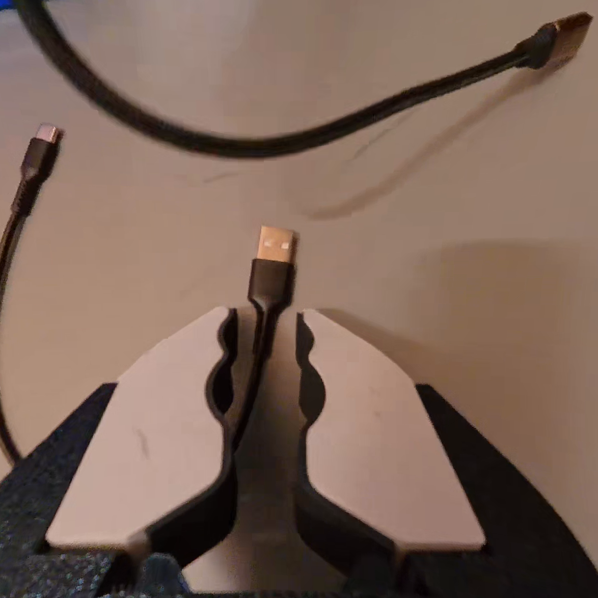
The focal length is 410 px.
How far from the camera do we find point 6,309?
15.7 centimetres

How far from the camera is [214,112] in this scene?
171mm

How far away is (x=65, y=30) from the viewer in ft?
0.610

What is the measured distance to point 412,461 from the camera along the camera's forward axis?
7.4 centimetres

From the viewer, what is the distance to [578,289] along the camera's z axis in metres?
0.144

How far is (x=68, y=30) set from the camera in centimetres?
18.6

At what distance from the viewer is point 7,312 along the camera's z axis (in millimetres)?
157

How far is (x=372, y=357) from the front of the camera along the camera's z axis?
103 millimetres

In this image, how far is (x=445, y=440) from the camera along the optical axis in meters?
0.079
